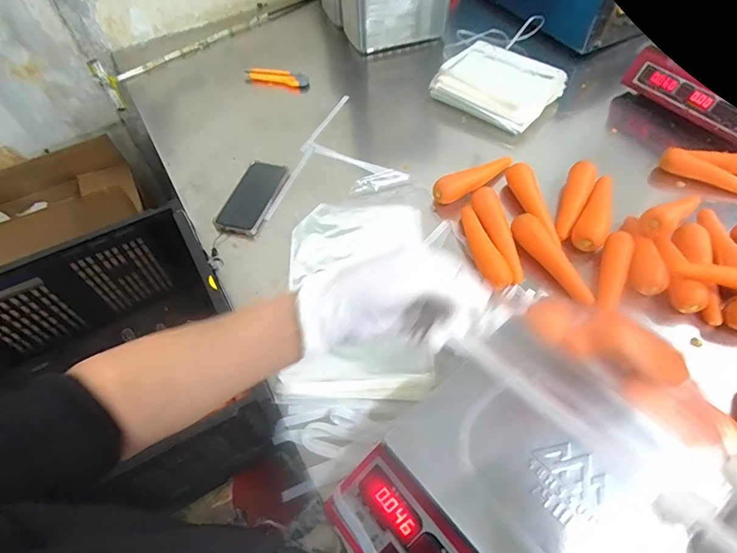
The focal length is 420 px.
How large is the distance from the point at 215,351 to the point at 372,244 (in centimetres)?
40.1

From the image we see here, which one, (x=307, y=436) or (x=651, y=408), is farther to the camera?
(x=307, y=436)

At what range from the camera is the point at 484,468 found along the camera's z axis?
0.409 metres

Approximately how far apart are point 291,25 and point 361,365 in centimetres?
100.3

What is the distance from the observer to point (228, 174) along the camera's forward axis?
0.796 m

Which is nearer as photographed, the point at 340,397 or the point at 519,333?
the point at 519,333

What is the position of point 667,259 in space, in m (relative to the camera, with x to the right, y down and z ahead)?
(0.432, -0.025, 0.612)

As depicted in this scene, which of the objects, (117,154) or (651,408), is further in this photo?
(117,154)

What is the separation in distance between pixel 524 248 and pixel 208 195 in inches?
22.13

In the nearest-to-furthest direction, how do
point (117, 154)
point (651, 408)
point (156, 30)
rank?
1. point (651, 408)
2. point (156, 30)
3. point (117, 154)

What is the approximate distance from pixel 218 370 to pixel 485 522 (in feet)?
0.904

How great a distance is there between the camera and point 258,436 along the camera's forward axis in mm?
650

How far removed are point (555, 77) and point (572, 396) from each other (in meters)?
0.705

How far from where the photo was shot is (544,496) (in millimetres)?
394

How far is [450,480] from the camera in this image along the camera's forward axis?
40.2 cm

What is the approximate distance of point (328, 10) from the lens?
106.4cm

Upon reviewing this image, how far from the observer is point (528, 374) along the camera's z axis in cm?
46.3

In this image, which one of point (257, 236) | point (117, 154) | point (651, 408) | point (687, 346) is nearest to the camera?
point (651, 408)

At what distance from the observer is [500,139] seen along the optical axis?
2.885 ft

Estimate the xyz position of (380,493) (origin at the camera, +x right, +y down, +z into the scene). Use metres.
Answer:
(0.013, 0.225, 0.440)

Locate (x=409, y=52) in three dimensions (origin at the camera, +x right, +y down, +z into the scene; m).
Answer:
(0.101, -0.558, 1.054)

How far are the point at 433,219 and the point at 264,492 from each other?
19.90 inches

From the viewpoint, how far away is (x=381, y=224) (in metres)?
0.698
